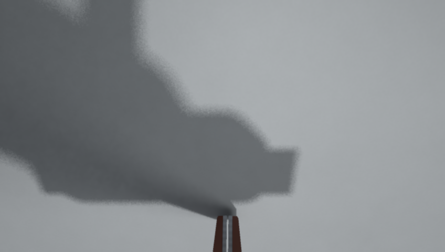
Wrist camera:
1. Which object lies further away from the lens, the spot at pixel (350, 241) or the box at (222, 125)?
the spot at pixel (350, 241)
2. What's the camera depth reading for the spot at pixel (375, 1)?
84 millimetres
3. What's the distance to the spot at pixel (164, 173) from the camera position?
116 millimetres
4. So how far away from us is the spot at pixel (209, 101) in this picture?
100 millimetres
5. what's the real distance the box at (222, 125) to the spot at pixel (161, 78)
25 millimetres
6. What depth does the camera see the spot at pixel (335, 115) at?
102 millimetres
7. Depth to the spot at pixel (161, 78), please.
96 millimetres
